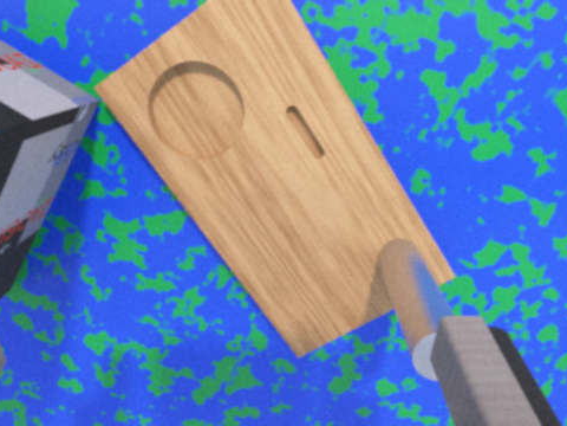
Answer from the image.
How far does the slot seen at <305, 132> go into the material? Roughly 0.4 cm.
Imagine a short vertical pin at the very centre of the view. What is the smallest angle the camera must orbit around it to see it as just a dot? Roughly 20 deg.
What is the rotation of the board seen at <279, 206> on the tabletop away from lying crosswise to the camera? Roughly 57 deg.
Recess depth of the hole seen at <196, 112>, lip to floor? Roughly 0.6 cm.
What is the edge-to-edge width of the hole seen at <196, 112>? Roughly 3.5 cm.
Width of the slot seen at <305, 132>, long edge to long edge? Roughly 0.4 cm.
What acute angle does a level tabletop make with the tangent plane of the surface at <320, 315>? Roughly 0 deg.
